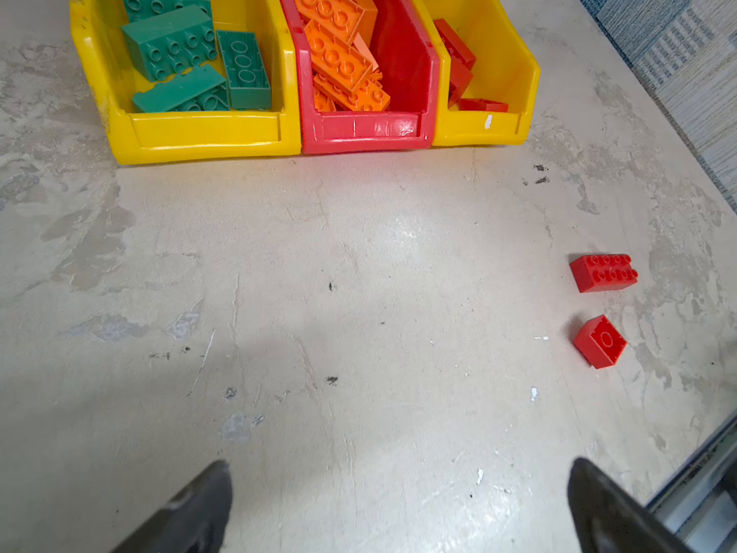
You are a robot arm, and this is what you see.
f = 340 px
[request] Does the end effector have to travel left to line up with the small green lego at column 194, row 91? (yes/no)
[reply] Yes.
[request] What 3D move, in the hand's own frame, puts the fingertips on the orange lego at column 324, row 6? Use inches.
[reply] 2.4 inches left, then 5.9 inches up, then 12.2 inches forward.
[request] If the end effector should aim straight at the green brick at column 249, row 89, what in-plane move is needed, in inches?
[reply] 4.6 inches left, then 3.5 inches up.
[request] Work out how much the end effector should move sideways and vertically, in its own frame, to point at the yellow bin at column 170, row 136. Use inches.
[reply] 5.8 inches left, then 2.5 inches up.
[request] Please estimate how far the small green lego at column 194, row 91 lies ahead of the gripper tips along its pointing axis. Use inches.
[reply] 8.7 inches.
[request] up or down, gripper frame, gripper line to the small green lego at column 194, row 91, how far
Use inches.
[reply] 3.5 inches up.
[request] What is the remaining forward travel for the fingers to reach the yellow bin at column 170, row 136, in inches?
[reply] 7.2 inches.
